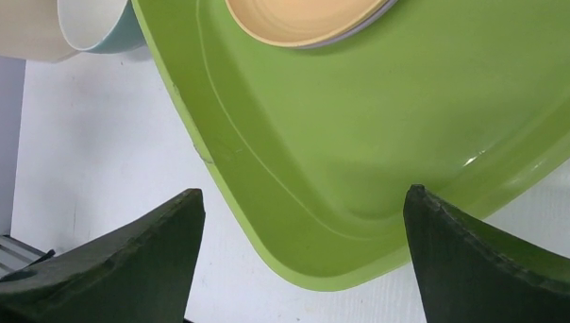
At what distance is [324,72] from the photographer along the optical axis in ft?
1.087

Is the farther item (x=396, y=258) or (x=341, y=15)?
(x=341, y=15)

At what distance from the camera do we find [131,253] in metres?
0.091

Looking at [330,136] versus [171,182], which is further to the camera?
[171,182]

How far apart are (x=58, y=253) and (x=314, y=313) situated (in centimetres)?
43.8

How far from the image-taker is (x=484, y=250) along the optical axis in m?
0.084

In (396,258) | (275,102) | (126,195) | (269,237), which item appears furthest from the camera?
(126,195)

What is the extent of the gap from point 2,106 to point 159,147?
18.08 inches

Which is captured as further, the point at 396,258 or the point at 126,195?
the point at 126,195

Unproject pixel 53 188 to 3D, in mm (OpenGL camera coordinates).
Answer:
(-340, -39, -618)

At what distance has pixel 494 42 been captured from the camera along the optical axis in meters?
0.252

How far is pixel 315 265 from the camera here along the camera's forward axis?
265mm

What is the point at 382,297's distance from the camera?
0.976 feet

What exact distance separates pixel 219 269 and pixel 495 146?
0.272 m

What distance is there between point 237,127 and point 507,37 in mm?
210

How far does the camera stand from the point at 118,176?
1.683ft

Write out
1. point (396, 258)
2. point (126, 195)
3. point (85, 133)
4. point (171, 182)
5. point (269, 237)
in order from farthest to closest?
1. point (85, 133)
2. point (126, 195)
3. point (171, 182)
4. point (269, 237)
5. point (396, 258)

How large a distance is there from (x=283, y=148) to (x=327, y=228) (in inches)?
3.14

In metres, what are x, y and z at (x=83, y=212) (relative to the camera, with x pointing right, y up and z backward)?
(-0.269, -0.068, -0.562)

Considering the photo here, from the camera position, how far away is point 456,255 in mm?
97

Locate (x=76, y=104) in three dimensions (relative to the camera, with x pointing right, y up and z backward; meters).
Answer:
(-0.293, 0.081, -0.587)

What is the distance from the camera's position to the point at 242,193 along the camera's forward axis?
297mm

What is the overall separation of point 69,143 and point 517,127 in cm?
57.1
